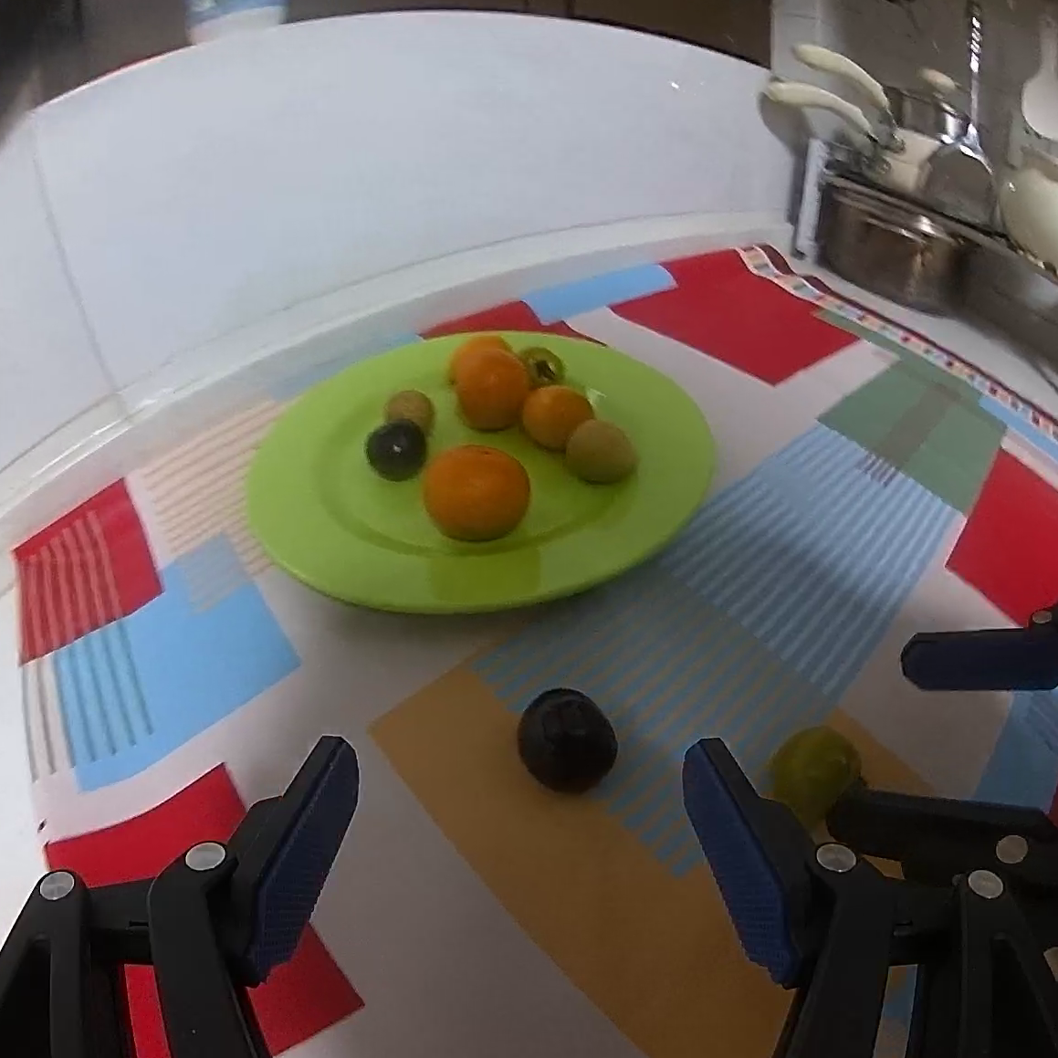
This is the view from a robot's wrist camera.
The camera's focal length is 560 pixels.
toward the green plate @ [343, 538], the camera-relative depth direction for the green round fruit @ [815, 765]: farther
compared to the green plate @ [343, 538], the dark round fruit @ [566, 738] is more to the right in this shot.
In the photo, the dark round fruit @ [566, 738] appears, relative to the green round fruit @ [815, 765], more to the left.
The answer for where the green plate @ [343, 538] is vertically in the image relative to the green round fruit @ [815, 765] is up.
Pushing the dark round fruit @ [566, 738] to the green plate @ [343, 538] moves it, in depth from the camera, farther
